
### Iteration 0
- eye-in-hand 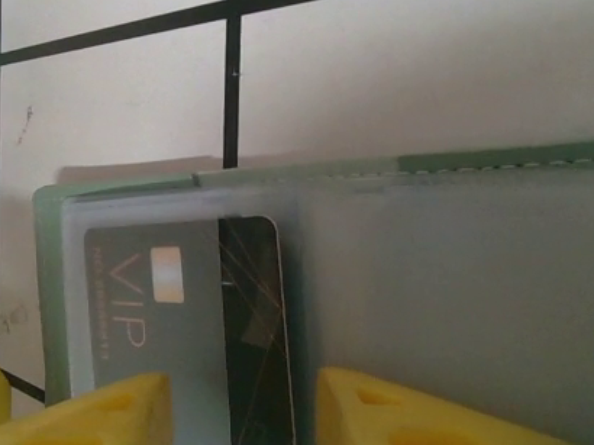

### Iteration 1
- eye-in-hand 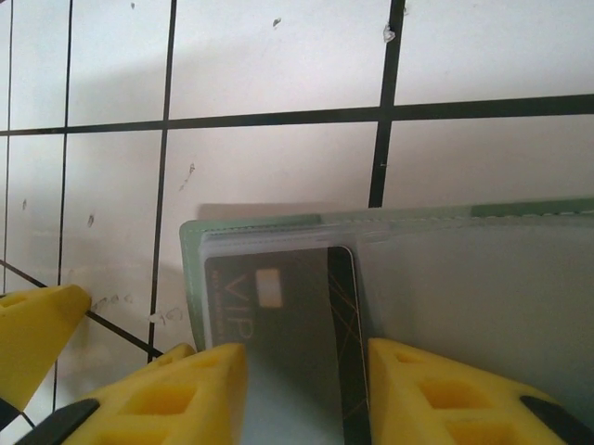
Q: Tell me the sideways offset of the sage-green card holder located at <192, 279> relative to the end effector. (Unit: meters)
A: left by 0.04 metres
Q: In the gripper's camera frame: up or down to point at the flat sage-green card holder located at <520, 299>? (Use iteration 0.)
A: up
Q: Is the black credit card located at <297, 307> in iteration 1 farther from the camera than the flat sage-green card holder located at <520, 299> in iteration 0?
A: yes
